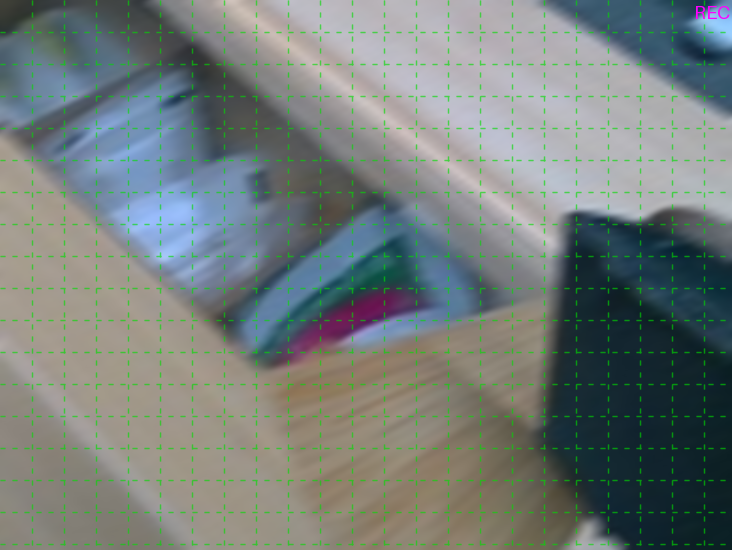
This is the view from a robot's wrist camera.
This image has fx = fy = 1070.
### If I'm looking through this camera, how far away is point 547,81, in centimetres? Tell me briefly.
The camera is separated from point 547,81 by 45.9cm.

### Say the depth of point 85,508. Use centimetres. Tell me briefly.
The range from the camera to point 85,508 is 6.5cm.

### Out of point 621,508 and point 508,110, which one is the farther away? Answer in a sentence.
Between point 621,508 and point 508,110, the more distant from the lens is point 508,110.

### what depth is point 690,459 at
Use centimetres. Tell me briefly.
From the viewpoint of this photo, point 690,459 is 8.6cm away.

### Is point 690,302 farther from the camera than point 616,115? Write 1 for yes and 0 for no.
0

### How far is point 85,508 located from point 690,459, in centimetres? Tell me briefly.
As the crow flies, point 85,508 to point 690,459 is 4.6cm.

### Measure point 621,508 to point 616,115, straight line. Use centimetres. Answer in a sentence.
The actual distance between point 621,508 and point 616,115 is close to 38.0cm.

